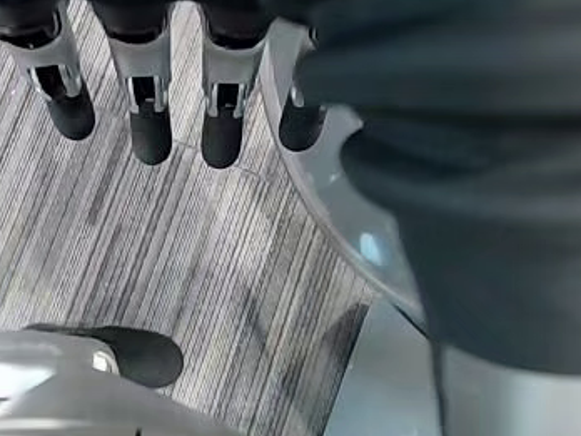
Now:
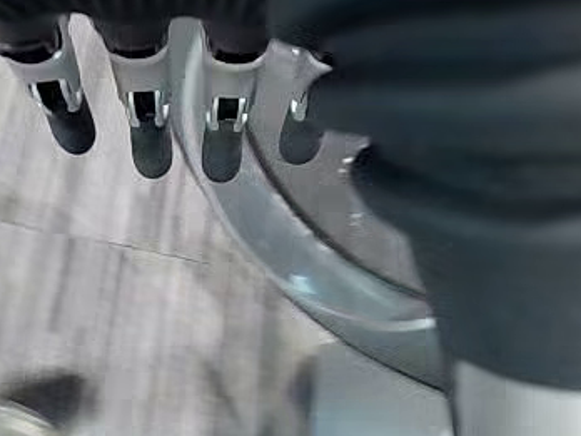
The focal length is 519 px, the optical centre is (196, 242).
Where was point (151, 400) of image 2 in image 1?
[177, 314]
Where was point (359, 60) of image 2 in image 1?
on the gripper
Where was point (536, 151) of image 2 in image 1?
on the gripper
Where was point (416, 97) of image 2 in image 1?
on the gripper
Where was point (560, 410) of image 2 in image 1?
on the gripper
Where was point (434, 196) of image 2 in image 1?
on the gripper
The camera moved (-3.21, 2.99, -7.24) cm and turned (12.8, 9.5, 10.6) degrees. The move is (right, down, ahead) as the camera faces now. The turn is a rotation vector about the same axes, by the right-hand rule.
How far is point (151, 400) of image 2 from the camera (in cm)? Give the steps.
Same point in image 1: (177, 314)
Lens distortion: small
Corrected for the turn = (177, 314) rotated by (-12.8, -9.5, -10.6) degrees = (112, 451)
Disparity in y = 451 - 400 = 51 px
Pixels from centre = 451 - 242 = 209 px
Depth = (focal length * move down - pixels from centre * move ahead) / disparity = (519 * 2.99 - 209 * (-7.24)) / 51 = (1551.81 - (-1513.16)) / 51 = 3064.97 / 51 = 60.1 cm
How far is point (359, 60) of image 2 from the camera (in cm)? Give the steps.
Same point in image 1: it moves with the camera, so can't triangulate
Estimated depth: about 6.0 cm
